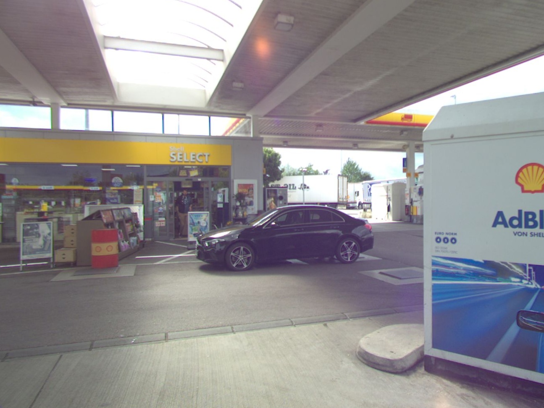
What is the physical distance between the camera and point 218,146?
16979mm

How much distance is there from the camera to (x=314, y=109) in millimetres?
16598

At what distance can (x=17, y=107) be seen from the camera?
51.6 feet

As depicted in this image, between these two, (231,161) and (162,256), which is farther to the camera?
(231,161)

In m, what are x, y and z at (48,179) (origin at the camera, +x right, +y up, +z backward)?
(-12.53, 1.36, -25.28)

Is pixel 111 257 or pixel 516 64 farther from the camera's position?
pixel 111 257

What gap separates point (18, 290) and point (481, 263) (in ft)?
32.2

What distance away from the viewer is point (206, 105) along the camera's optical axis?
625 inches

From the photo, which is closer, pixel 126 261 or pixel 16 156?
pixel 126 261

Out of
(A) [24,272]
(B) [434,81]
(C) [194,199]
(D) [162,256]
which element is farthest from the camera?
(C) [194,199]

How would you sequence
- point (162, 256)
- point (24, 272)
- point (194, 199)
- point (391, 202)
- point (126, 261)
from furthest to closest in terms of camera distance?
point (391, 202), point (194, 199), point (162, 256), point (126, 261), point (24, 272)

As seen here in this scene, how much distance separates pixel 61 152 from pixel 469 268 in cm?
1384

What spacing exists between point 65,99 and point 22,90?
135cm

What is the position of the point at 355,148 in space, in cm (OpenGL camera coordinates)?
(559, 363, -2748)

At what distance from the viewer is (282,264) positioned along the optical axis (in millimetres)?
10562

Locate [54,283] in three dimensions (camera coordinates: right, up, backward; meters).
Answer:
(-4.22, -1.51, -8.77)

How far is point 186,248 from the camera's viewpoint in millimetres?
14443

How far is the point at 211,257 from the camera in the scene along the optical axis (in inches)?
381

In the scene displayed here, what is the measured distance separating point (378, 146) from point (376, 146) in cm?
18

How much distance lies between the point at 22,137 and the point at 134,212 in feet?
14.6

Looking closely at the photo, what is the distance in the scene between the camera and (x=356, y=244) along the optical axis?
1049 centimetres

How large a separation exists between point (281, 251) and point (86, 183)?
16481 mm

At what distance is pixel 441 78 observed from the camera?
10.9 feet
